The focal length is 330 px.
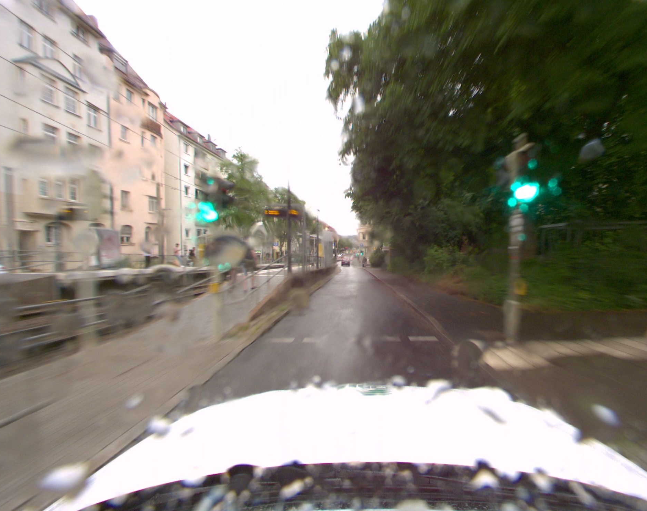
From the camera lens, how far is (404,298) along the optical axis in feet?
39.1

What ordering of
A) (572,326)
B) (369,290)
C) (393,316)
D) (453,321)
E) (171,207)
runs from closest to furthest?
1. (572,326)
2. (453,321)
3. (393,316)
4. (369,290)
5. (171,207)

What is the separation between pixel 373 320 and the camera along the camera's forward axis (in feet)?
26.6

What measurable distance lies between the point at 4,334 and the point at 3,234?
70.8 ft

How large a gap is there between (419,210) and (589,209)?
11099mm

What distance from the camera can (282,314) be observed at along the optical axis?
8.99 meters

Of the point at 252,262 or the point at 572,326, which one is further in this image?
the point at 252,262

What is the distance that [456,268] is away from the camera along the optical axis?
15.5 m

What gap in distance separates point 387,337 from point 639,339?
4228 mm

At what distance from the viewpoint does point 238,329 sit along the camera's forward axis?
23.5ft

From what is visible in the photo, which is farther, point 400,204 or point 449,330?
point 400,204

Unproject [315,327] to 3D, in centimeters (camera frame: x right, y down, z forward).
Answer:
(-14, 163, 771)

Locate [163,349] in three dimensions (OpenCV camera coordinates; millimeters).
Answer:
(-2703, 1596, 6053)

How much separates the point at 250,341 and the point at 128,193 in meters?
34.7

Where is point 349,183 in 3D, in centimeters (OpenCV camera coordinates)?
(105, -271, 1271)

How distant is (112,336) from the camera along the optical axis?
760cm

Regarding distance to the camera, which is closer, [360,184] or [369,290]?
[360,184]

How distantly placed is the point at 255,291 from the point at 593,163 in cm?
1028

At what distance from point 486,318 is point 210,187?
21.2 feet

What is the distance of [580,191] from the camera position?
772 inches

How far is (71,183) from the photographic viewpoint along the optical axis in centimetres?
2843

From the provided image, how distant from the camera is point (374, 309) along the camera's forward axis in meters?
10.1

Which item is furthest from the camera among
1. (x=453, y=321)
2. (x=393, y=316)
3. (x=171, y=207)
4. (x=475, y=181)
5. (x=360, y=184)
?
(x=171, y=207)
